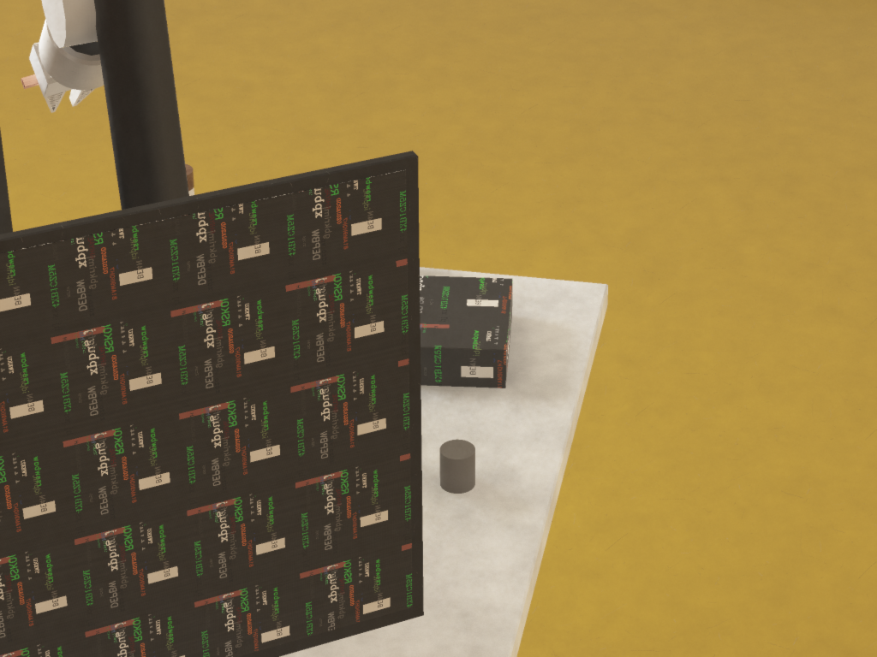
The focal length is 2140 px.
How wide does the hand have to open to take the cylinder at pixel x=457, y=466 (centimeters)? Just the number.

3

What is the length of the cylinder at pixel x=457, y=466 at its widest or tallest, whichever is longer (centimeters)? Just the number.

5

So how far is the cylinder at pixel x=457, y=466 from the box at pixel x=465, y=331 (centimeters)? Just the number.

22

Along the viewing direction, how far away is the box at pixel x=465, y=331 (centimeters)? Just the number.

213

